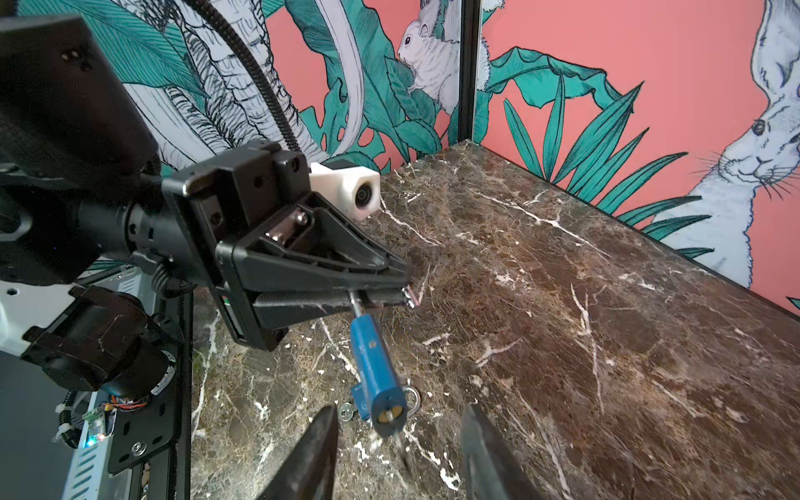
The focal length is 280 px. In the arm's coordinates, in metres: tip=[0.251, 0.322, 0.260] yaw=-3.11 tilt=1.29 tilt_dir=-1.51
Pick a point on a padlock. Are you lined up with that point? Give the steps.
Padlock: pixel (376, 367)
Spot straight below the gripper: (395, 426)
Error right in the picture ≈ -0.006 m
Error up in the picture ≈ 0.015 m
Picture right, in the arm's axes = (cos(yaw), sin(yaw)) = (cos(-3.11), sin(-3.11)) = (-1.000, -0.032)
Picture up, in the arm's axes = (-sin(yaw), cos(yaw)) = (0.032, -1.000)
Move = error right × picture right + error up × picture up = -0.006 × (-1.000, -0.032) + 0.015 × (0.032, -1.000) = (0.006, -0.015) m
Target = tip + move = (0.251, 0.322) + (0.006, -0.015) = (0.257, 0.307) m
Distance to move = √(0.006² + (-0.015)²) = 0.016 m
Lined up (within 0.02 m)? 0.016 < 0.02, so yes
